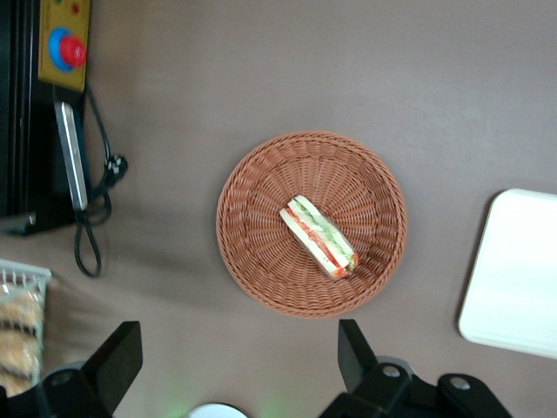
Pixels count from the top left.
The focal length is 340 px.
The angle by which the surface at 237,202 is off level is 60 deg.
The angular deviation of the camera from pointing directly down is 10 deg.
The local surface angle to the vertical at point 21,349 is 84 deg.
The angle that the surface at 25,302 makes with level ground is 6 deg.
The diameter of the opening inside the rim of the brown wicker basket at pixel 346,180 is 11 in.
